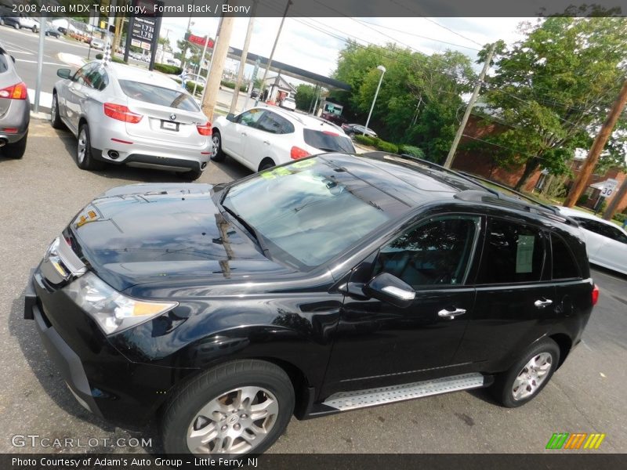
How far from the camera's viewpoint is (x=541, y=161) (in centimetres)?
3238

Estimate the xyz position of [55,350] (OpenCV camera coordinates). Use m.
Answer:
(-1.32, 0.59, 2.21)

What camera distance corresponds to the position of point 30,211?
192 inches

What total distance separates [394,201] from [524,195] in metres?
2.13

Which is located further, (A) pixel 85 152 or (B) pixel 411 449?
(A) pixel 85 152

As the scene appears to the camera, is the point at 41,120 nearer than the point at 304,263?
No

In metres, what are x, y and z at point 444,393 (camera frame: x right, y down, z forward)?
(0.94, 1.14, 3.10)

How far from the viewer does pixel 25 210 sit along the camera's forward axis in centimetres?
486

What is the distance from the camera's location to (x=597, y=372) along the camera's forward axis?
16.8ft

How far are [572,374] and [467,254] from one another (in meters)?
3.06

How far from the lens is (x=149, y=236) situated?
101 inches

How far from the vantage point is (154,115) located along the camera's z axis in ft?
21.2

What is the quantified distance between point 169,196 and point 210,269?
1227 mm

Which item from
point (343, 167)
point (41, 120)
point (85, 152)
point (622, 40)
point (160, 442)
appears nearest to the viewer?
point (160, 442)

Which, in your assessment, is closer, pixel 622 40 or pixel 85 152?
pixel 85 152

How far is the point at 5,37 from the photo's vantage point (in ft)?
83.0

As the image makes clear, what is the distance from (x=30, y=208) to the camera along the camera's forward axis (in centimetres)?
494

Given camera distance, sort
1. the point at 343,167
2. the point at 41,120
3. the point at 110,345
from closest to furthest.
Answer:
the point at 110,345, the point at 343,167, the point at 41,120

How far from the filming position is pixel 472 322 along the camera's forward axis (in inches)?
117

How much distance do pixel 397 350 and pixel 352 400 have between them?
419mm

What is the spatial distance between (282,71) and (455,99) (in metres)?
17.2

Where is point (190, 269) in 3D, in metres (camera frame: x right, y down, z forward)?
(-0.65, 0.18, 2.28)

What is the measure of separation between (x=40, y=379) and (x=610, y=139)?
126ft
